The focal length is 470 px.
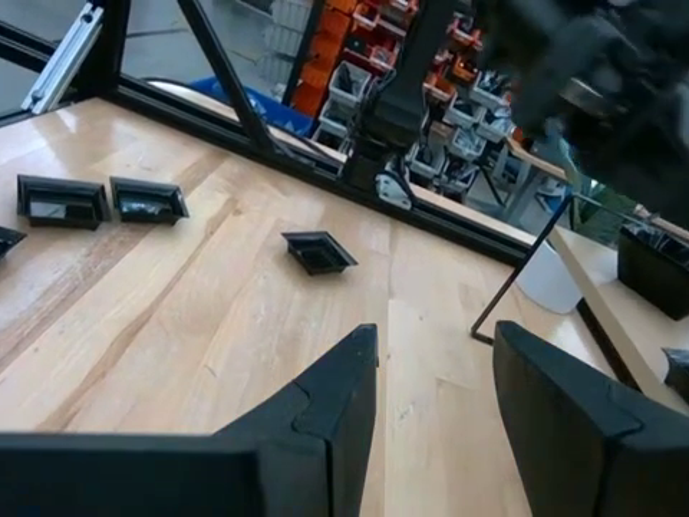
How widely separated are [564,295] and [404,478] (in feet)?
1.31

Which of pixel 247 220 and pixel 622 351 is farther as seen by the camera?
pixel 247 220

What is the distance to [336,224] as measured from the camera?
589 millimetres

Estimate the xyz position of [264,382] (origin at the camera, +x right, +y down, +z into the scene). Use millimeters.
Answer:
(-56, 89, 338)

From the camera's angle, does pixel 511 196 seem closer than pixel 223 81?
No

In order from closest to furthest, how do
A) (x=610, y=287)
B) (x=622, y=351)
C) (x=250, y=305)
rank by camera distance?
(x=622, y=351) → (x=610, y=287) → (x=250, y=305)

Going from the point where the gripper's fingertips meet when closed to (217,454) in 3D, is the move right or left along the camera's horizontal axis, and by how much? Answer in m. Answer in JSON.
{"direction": "left", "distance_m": 0.030}

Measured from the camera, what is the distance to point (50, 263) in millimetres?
361

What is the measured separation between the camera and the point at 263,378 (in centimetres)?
34.2

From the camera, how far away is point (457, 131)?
215.0cm

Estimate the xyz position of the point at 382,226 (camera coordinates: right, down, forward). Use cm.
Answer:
(5.4, -4.4, 63.8)

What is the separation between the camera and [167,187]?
482 mm

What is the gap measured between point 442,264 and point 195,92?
0.47 metres

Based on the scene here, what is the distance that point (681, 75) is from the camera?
0.24 meters

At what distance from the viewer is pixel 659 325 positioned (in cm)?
31.1

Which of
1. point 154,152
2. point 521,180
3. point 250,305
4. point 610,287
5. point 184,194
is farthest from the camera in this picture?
point 521,180

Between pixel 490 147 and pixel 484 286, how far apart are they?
1755mm

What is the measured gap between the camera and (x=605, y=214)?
0.54m

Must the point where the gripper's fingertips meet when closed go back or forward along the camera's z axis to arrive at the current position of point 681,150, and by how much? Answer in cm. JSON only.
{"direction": "forward", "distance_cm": 10.7}

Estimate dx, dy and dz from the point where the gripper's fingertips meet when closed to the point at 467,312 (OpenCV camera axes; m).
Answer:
(0.122, 0.043, 0.420)

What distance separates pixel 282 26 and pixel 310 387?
2749 mm

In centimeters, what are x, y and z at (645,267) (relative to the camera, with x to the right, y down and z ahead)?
(23.2, 0.7, 33.7)

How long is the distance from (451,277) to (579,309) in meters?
0.22

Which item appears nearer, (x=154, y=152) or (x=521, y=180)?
(x=154, y=152)

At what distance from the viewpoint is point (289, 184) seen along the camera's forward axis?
634mm

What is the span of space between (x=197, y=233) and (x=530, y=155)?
201.7cm

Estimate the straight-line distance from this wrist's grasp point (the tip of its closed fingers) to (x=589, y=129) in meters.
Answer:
0.19
